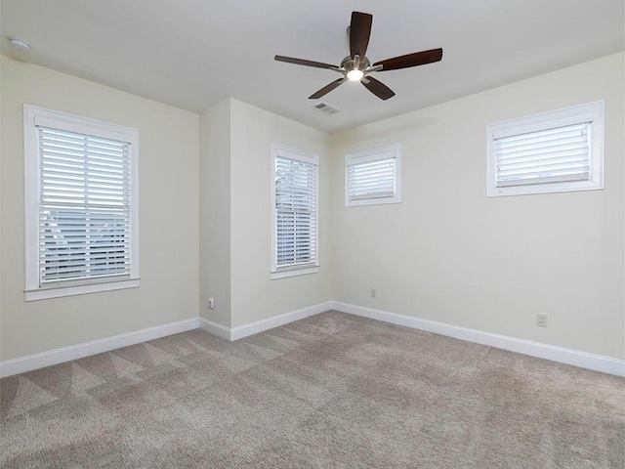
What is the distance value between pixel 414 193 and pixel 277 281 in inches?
85.2

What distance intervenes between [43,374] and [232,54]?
10.8 ft

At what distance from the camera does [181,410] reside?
2164 mm

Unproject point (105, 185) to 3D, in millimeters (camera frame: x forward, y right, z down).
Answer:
(3205, -2196, -524)

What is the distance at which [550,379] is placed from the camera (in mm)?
2592

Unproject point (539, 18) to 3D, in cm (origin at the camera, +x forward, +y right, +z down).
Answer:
(218, 164, -157)

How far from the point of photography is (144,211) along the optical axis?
3504 mm

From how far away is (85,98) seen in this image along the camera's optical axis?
10.0 ft

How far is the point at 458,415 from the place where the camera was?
2.10 meters

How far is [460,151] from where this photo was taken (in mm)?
3555

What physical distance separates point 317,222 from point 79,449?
358cm

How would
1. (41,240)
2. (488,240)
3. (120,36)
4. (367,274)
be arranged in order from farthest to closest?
(367,274), (488,240), (41,240), (120,36)

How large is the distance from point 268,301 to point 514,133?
11.2ft

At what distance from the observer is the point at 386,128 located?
4.21m

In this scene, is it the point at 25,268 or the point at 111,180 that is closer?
the point at 25,268

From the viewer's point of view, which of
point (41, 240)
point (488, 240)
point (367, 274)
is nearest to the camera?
point (41, 240)

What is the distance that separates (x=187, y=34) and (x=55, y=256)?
2377mm

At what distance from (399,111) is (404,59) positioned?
192 centimetres

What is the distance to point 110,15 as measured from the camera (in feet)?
6.98

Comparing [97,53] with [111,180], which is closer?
[97,53]

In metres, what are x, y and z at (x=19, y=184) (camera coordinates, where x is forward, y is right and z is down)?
(2.69, -2.62, -0.45)

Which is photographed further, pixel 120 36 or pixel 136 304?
pixel 136 304

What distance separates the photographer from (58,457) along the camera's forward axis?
67.3 inches
